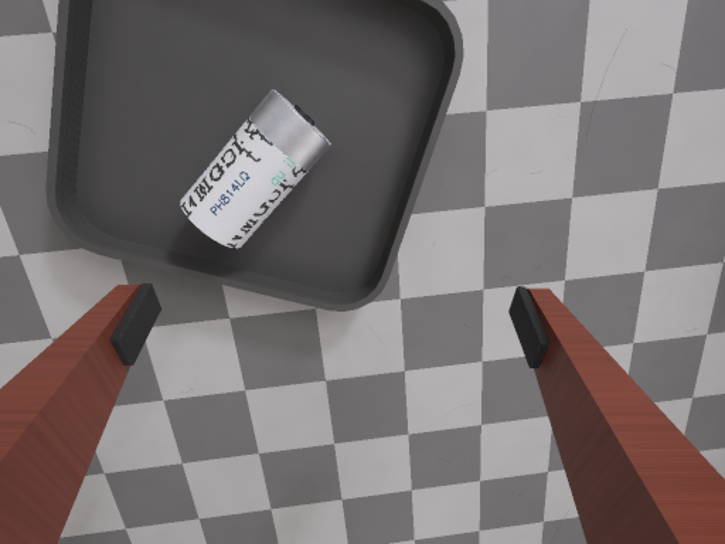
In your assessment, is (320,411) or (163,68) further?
(320,411)

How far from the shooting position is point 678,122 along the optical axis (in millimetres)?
172

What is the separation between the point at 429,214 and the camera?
0.581 feet

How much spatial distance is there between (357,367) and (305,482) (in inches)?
2.86

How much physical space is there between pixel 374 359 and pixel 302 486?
83 mm

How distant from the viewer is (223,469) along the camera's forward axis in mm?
214

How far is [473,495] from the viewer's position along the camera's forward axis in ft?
0.768

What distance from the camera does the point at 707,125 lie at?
17.4 centimetres

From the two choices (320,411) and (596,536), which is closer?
(596,536)

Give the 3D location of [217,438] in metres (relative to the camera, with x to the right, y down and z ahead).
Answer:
(-0.070, 0.080, 0.207)

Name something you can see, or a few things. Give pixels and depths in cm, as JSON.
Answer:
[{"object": "battery", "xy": [254, 172], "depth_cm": 13.7}, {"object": "tray", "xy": [197, 91], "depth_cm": 15.1}]

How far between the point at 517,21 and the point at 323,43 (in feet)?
0.232

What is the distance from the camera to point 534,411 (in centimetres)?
21.7

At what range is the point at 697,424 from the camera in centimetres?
23.0

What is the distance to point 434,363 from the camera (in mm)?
202

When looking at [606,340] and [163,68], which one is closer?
[163,68]

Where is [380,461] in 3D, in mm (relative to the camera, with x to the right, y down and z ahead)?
(9, 97, 220)

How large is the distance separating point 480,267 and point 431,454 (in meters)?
0.103
